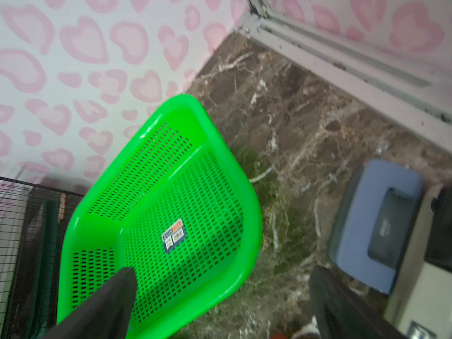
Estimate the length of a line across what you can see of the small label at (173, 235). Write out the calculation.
Real size: about 5.2 cm
Opposite edges: (163, 244), (184, 226)
Apparent size = sqrt((184 - 163)^2 + (244 - 226)^2) = 28 px
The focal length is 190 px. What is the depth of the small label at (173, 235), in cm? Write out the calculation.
Distance = focal length * real size / apparent size = 190 * 5.2 / 28 = 35.3 cm
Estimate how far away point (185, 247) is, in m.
0.316
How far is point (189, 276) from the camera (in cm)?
29.6
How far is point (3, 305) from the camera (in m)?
0.288
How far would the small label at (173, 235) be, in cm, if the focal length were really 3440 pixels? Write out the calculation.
Distance = focal length * real size / apparent size = 3440 * 5.2 / 28 = 638.9 cm
